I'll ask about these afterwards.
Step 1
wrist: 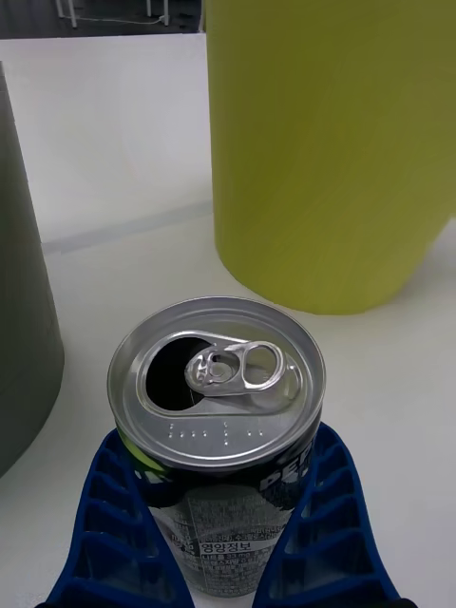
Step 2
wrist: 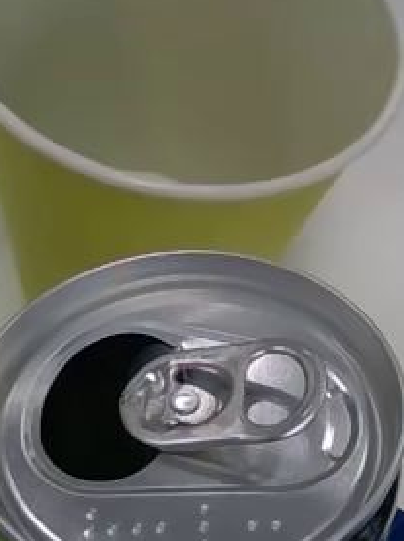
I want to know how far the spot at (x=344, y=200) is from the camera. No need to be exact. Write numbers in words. five hundred eighty-four millimetres
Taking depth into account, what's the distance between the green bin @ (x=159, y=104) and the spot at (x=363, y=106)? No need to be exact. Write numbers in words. one hundred eighty-four millimetres
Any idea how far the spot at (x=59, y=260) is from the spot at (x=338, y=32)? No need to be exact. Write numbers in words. one hundred eighty-three millimetres
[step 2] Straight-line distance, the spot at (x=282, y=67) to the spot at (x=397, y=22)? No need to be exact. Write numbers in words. ninety-six millimetres
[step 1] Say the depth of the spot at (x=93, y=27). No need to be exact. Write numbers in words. two thousand six hundred five millimetres
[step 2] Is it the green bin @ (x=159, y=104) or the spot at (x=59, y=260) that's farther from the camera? the green bin @ (x=159, y=104)
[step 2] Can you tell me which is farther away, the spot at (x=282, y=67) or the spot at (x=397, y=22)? the spot at (x=282, y=67)
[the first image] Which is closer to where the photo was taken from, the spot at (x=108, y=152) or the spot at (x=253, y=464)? the spot at (x=253, y=464)
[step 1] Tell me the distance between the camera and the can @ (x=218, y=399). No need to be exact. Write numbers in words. ninety-six millimetres
